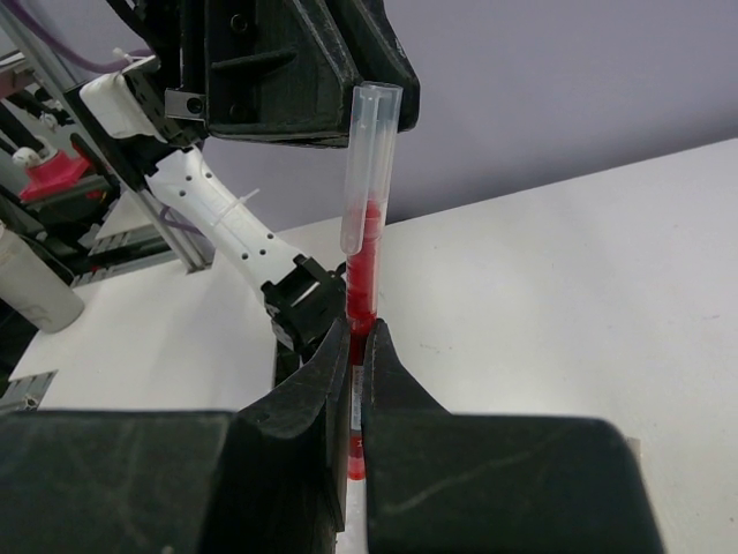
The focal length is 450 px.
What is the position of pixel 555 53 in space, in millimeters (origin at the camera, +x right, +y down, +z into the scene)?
(247, -308, 628)

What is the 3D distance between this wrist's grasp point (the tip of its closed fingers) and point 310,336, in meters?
0.33

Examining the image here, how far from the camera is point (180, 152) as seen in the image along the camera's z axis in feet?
1.64

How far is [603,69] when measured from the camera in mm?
649

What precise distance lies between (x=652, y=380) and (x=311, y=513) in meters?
0.49

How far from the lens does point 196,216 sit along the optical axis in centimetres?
49.2

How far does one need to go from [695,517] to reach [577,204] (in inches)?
16.86

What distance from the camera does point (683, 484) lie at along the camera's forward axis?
388 mm

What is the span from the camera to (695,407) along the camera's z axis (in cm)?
42.8

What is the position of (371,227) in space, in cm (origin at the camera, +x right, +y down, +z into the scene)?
(-0.2, -1.3, 12.5)

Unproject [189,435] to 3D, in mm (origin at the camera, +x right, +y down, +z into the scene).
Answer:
(-14, 12, 33)

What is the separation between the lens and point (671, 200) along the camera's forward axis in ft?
2.06

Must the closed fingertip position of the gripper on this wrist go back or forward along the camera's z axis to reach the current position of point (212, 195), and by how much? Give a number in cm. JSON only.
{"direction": "forward", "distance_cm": 34.7}

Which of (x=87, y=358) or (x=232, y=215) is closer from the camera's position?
(x=232, y=215)

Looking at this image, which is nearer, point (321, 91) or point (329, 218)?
point (321, 91)

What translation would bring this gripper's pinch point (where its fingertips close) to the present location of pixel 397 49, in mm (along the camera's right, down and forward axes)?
(11, -83, -21)

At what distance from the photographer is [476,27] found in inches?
23.53

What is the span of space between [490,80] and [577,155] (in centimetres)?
20.7

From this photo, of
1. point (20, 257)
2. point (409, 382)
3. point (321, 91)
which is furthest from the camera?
point (20, 257)

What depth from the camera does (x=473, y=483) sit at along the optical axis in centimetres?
3.1

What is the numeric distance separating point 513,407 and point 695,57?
581mm

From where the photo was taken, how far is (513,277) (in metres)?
0.60

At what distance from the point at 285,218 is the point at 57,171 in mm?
853

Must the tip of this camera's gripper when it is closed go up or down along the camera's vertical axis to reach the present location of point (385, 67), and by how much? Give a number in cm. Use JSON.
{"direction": "up", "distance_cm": 7.6}

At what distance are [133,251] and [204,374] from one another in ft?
1.48

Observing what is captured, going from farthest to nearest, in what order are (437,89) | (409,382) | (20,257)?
(20,257)
(437,89)
(409,382)
